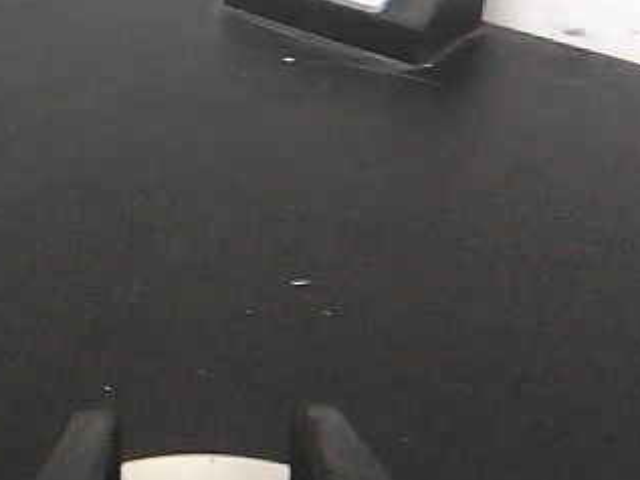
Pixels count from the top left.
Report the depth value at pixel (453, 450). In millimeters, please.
About 363 millimeters
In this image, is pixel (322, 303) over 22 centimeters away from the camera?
Yes
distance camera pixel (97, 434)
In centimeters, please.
About 11.2 centimeters
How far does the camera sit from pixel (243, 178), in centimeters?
About 49.6 centimeters
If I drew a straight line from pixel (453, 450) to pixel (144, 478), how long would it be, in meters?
About 0.130 meters
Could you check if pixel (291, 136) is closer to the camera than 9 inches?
No
